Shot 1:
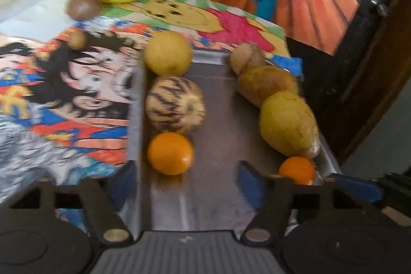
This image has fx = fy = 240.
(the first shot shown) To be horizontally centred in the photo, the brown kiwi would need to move right.
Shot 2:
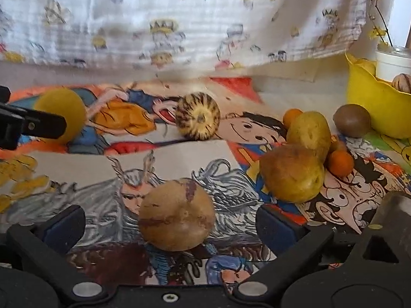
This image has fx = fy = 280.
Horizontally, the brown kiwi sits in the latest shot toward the right.
